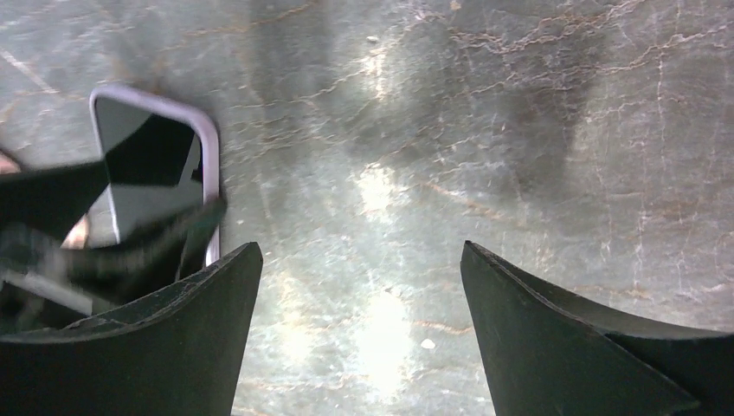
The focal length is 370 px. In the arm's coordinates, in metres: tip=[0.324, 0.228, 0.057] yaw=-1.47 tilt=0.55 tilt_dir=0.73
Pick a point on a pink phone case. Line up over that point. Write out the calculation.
Pink phone case: pixel (169, 108)
Going straight down, the gripper lands at: (392, 204)
Error right in the picture ≈ -0.130 m
Error up in the picture ≈ 0.041 m
Picture right, in the arm's axes = (cos(yaw), sin(yaw)) = (cos(-1.47), sin(-1.47)) = (0.101, -0.995)
Picture up, in the arm's axes = (-sin(yaw), cos(yaw)) = (0.995, 0.101)
Move = error right × picture right + error up × picture up = -0.130 × (0.101, -0.995) + 0.041 × (0.995, 0.101) = (0.028, 0.133) m
Goal = tip + move = (0.324, 0.228) + (0.028, 0.133) = (0.352, 0.361) m
Length of the move = √(0.028² + 0.133²) = 0.136 m
Lined up before moving (within 0.02 m)? 0.136 ≥ 0.02, so no
